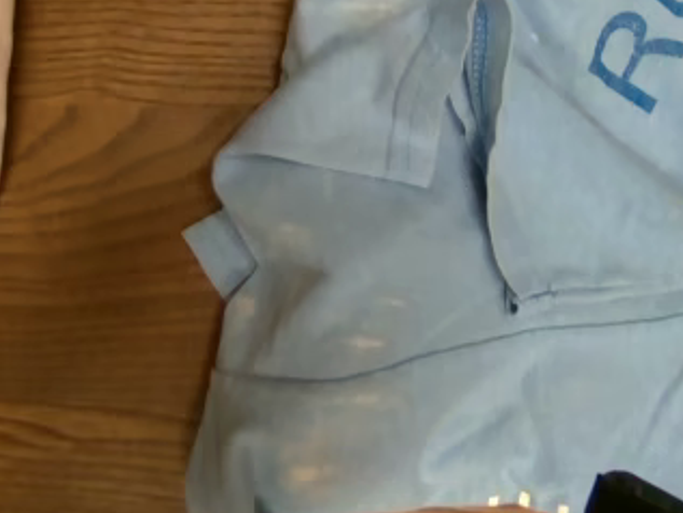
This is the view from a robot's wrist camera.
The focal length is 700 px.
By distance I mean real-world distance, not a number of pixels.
[request] What's the as-the-crow-flies distance from the spot at (322, 87) to the spot at (673, 67)? Reply in plain English.
[reply] Around 13.0 cm.
[request] What's the distance from my viewpoint to the spot at (82, 494)? Reply in plain English.
[reply] The camera is 27.7 cm from the spot at (82, 494).
[request] Estimate the distance between the camera and the spot at (552, 214). Reply in plain English.
[reply] The camera is 27.6 cm from the spot at (552, 214).
[request] Determine whether the spot at (322, 87) is located at a distance greater than 30 cm from the camera.
[reply] no
[request] From the camera, how far is the spot at (156, 63)? Reply in plain English.
[reply] Looks like 26.3 cm.
[request] Not the pixel distance, the real one: how far is the spot at (82, 494) from the spot at (552, 214)? Reply in plain English.
[reply] That's roughly 21.7 cm.
